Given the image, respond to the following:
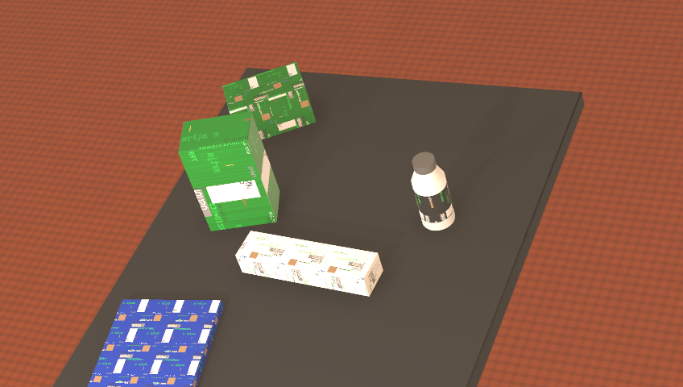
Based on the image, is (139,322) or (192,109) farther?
(192,109)

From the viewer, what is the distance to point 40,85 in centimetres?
360.1

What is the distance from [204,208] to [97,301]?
1.025 metres

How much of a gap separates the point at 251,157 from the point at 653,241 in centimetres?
107.7

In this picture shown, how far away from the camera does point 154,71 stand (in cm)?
353.3

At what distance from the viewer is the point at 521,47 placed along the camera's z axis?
327.8 centimetres

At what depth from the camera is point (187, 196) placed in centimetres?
215.1

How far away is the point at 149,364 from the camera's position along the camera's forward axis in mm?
1910

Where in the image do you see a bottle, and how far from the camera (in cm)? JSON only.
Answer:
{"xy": [432, 193], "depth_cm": 193.5}

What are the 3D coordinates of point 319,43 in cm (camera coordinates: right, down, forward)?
(-5.2, -35.4, 346.3)

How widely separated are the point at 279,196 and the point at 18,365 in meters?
1.053

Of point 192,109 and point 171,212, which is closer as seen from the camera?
point 171,212

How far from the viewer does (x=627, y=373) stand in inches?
101.28

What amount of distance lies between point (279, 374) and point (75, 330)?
3.907 feet

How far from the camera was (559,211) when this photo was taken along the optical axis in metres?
2.891

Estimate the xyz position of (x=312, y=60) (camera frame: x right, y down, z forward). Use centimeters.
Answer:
(-6.7, -30.8, 342.0)

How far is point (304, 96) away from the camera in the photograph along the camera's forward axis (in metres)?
2.168

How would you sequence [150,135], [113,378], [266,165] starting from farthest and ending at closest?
1. [150,135]
2. [266,165]
3. [113,378]
